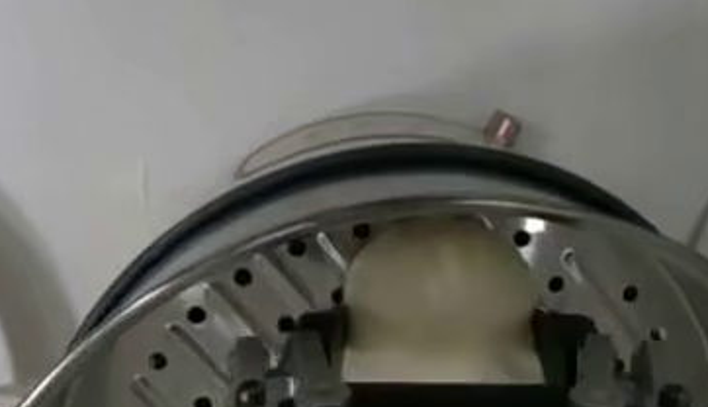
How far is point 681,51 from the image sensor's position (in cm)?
37.6

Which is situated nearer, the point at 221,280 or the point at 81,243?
the point at 221,280

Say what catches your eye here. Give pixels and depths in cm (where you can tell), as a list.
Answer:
- round cream-white dough bun (437, 300)
- shiny perforated steel steamer (200, 327): 24.7 cm

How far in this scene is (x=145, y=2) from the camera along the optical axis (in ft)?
1.159

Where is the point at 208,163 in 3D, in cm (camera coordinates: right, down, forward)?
(-8.3, -2.4, 37.8)

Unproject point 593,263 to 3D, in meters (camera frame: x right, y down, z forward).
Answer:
(0.100, 0.025, 0.260)

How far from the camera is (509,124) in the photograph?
1.235 ft

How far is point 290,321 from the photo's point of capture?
25.5cm

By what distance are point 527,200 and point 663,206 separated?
0.245m

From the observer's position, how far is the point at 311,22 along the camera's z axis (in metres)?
0.361

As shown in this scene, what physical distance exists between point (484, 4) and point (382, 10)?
6.0 centimetres

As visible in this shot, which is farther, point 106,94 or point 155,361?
point 106,94

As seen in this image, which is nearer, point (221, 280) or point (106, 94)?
point (221, 280)

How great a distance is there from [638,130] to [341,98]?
0.187 meters

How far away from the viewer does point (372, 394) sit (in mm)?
162

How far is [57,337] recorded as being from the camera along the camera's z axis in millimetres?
400

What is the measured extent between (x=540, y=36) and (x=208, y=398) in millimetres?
266

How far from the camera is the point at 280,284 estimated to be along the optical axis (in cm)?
24.4
